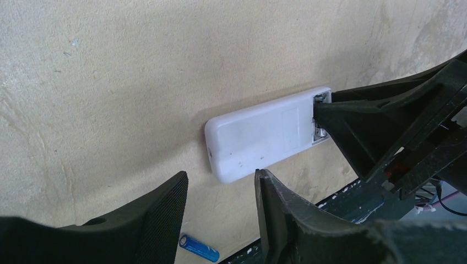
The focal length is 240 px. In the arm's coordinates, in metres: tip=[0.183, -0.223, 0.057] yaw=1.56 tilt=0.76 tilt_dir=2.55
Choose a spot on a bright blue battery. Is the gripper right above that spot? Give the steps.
Bright blue battery: at (190, 244)
Where the gripper would land: (198, 151)
Offset right in the image ≈ -0.010 m
Offset up in the image ≈ -0.080 m
Image right, in the arm's axes = (cos(yaw), sin(yaw)) = (cos(1.56), sin(1.56)) = (0.011, 1.000)
Image up, in the arm's axes = (-sin(yaw), cos(yaw)) = (-1.000, 0.011)
Move = offset right × image right + offset up × image up = -0.010 × (0.011, 1.000) + (-0.080) × (-1.000, 0.011) = (0.080, -0.011) m
Target = tip + move = (0.183, -0.223) + (0.080, -0.011) = (0.263, -0.234) m
Length of the move = √(0.080² + (-0.011)²) = 0.081 m
Lined up (within 0.02 m)? 0.081 ≥ 0.02, so no
